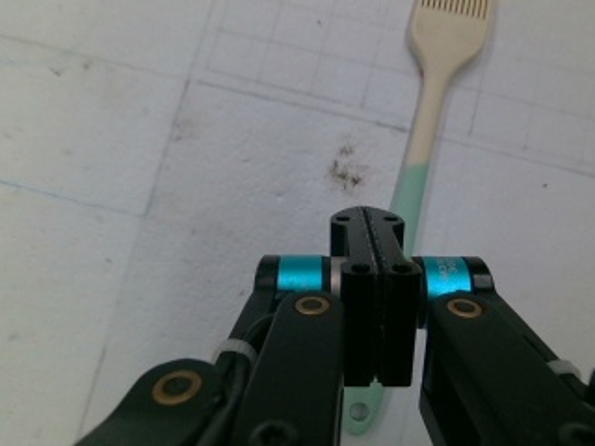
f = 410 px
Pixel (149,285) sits 6.8 in from the camera.
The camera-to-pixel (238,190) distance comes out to 6.8 in.
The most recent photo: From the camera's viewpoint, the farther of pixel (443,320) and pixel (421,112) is pixel (421,112).
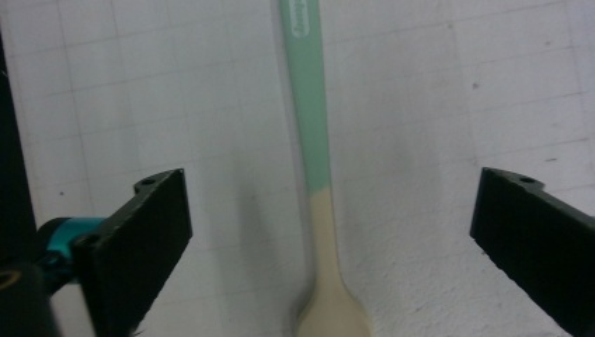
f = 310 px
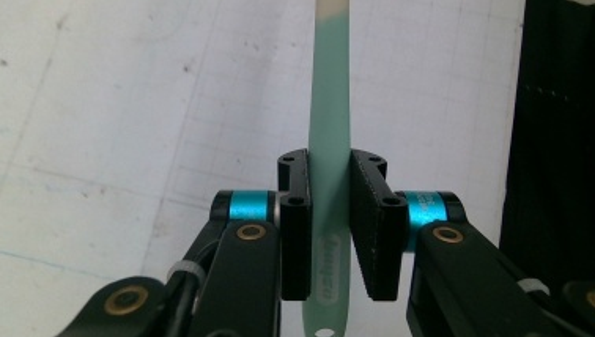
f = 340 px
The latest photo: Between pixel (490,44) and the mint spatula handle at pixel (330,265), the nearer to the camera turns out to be the mint spatula handle at pixel (330,265).
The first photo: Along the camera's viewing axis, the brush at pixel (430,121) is 6.7 in out.
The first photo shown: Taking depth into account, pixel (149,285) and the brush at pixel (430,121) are 5.4 in apart.
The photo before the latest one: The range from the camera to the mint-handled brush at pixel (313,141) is 5.1 in.
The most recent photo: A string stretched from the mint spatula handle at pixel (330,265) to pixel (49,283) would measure 9.9 in.
